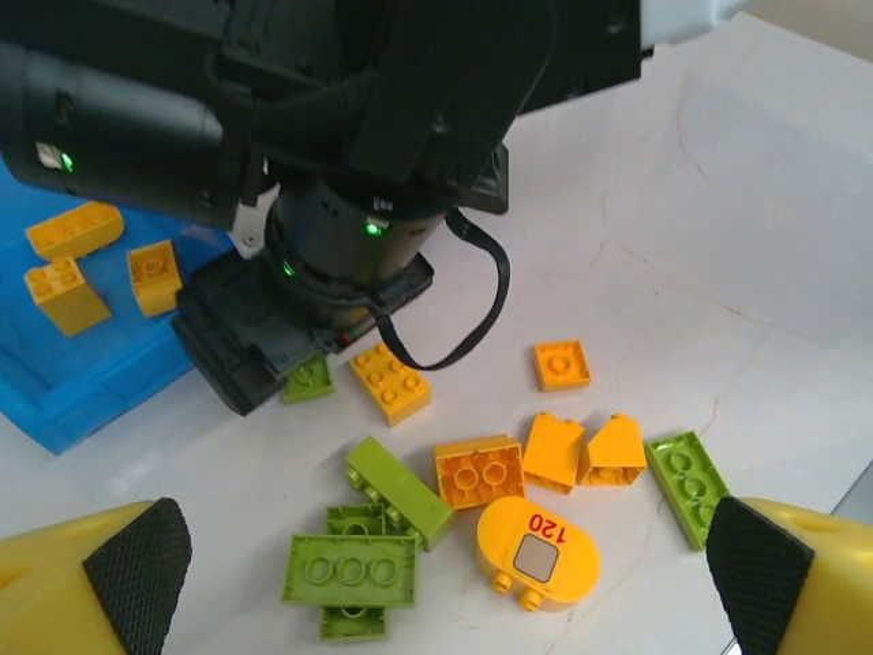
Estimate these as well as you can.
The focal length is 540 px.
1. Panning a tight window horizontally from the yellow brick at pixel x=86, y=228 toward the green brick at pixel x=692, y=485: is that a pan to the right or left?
Right.
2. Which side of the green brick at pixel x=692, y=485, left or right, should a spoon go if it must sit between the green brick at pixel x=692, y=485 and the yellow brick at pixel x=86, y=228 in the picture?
Left.
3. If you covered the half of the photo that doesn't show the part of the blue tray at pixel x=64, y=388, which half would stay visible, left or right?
Left.
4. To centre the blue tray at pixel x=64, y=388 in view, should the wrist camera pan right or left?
Left.
